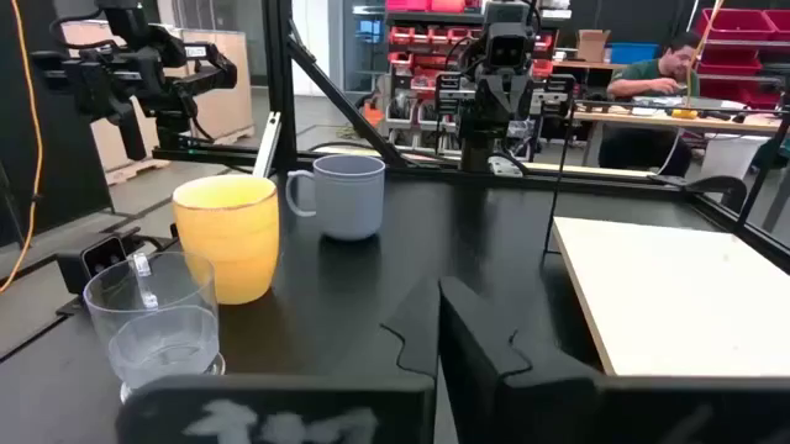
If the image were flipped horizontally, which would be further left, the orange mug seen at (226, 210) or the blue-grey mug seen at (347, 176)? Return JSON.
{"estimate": "the blue-grey mug"}
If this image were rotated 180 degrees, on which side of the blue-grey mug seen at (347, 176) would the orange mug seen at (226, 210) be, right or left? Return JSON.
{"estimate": "right"}
